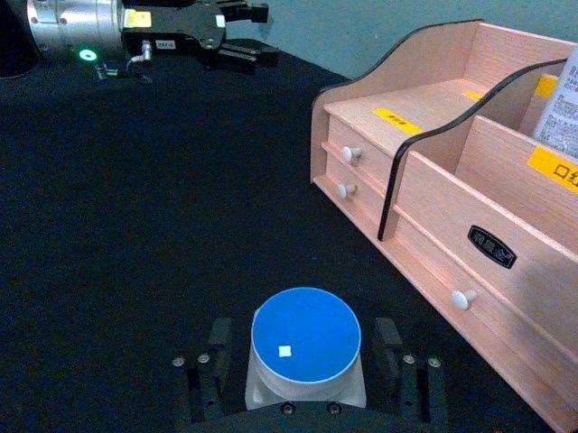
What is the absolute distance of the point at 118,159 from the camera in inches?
15.96

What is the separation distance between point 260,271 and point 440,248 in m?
0.131

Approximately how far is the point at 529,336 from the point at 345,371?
11.6cm

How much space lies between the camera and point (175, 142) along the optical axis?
437mm

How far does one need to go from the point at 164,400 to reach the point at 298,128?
35.7 centimetres

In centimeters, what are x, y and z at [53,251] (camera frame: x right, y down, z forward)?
(-19.3, 2.9, 29.3)

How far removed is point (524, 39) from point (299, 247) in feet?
0.884

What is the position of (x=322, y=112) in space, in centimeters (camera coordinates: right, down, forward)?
(3.3, -9.5, 32.3)

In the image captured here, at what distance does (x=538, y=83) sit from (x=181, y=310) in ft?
1.011

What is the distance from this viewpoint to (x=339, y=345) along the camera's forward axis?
0.168 meters

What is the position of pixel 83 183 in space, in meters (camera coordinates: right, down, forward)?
(-0.212, -0.035, 0.368)

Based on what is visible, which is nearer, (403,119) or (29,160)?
(403,119)

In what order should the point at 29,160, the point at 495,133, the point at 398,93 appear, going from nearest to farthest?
the point at 495,133, the point at 398,93, the point at 29,160

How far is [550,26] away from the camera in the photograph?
1.174ft

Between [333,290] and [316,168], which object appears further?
[316,168]

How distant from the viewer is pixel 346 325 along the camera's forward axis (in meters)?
0.176

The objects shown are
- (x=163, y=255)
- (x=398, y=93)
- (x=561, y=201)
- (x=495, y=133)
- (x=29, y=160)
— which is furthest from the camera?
(x=29, y=160)

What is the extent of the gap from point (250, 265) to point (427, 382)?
6.94 inches

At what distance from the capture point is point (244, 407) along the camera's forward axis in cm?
20.1

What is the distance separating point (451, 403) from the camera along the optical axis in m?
0.200

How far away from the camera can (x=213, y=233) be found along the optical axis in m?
0.312

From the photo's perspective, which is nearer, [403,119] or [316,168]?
[403,119]

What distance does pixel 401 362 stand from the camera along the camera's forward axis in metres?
0.137
